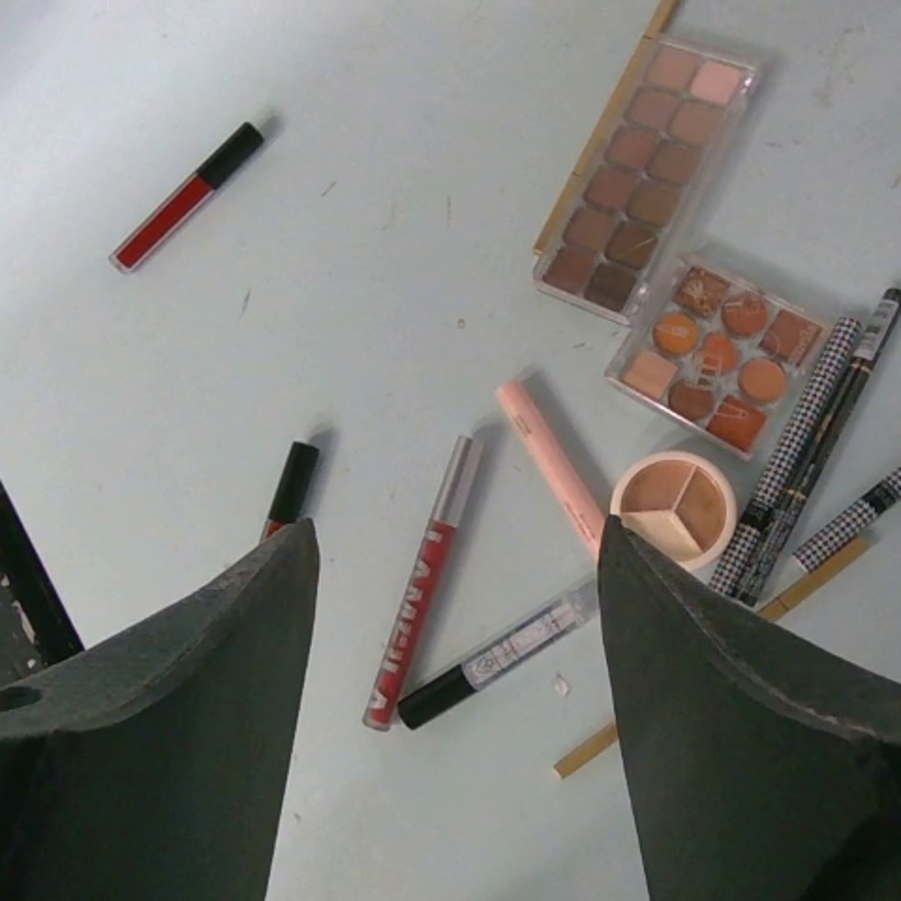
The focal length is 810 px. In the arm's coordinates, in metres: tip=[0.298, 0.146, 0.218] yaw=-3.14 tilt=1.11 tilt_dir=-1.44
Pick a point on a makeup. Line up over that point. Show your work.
Makeup: pixel (442, 526)
Going straight down, the gripper lands at: (581, 584)
Error right in the picture ≈ -0.058 m
Error up in the picture ≈ 0.025 m
Picture right, in the arm's axes = (cos(yaw), sin(yaw)) = (cos(-3.14), sin(-3.14)) = (-1.000, -0.002)
Picture up, in the arm's axes = (-sin(yaw), cos(yaw)) = (0.002, -1.000)
Move = error right × picture right + error up × picture up = -0.058 × (-1.000, -0.002) + 0.025 × (0.002, -1.000) = (0.058, -0.025) m
New position = tip + move = (0.298, 0.146) + (0.058, -0.025) = (0.356, 0.121) m
Distance to move = √(0.058² + (-0.025)²) = 0.063 m
Already lined up (within 0.02 m)? 0.063 ≥ 0.02, so no
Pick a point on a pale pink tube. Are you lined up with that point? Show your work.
Pale pink tube: pixel (530, 423)
Going straight down, the gripper lands at: (581, 584)
Error right in the picture ≈ -0.019 m
Error up in the picture ≈ 0.069 m
Picture right, in the arm's axes = (cos(yaw), sin(yaw)) = (cos(-3.14), sin(-3.14)) = (-1.000, -0.002)
Picture up, in the arm's axes = (-sin(yaw), cos(yaw)) = (0.002, -1.000)
Move = error right × picture right + error up × picture up = -0.019 × (-1.000, -0.002) + 0.069 × (0.002, -1.000) = (0.019, -0.069) m
New position = tip + move = (0.298, 0.146) + (0.019, -0.069) = (0.317, 0.077) m
Distance to move = √(0.019² + (-0.069)²) = 0.072 m
Lined up (within 0.02 m)? 0.072 ≥ 0.02, so no
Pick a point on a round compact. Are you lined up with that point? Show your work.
Round compact: pixel (674, 502)
Going straight down, the gripper lands at: (581, 584)
Error right in the picture ≈ 0.040 m
Error up in the picture ≈ 0.032 m
Picture right, in the arm's axes = (cos(yaw), sin(yaw)) = (cos(-3.14), sin(-3.14)) = (-1.000, -0.002)
Picture up, in the arm's axes = (-sin(yaw), cos(yaw)) = (0.002, -1.000)
Move = error right × picture right + error up × picture up = 0.040 × (-1.000, -0.002) + 0.032 × (0.002, -1.000) = (-0.040, -0.032) m
New position = tip + move = (0.298, 0.146) + (-0.040, -0.032) = (0.258, 0.114) m
Distance to move = √((-0.040)² + (-0.032)²) = 0.051 m
Lined up (within 0.02 m)? 0.051 ≥ 0.02, so no
